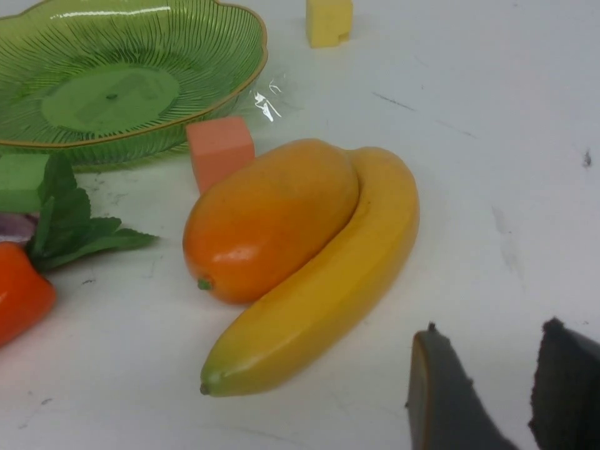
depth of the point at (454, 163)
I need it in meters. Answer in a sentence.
The depth is 0.361 metres.
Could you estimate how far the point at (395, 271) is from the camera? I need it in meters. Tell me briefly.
Maybe 0.267 metres.
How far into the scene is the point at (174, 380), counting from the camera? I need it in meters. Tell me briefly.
About 0.247 metres.
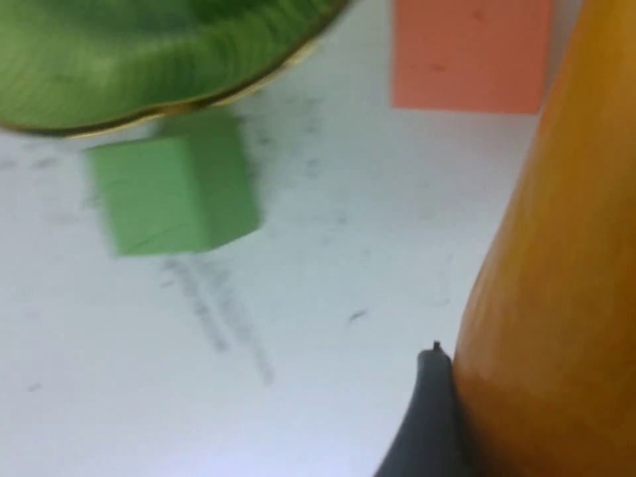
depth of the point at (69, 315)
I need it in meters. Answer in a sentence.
The depth is 0.259 metres.
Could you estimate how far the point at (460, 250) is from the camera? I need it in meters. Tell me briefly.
Maybe 0.186 metres.
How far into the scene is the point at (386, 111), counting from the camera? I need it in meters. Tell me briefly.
About 0.181 metres.
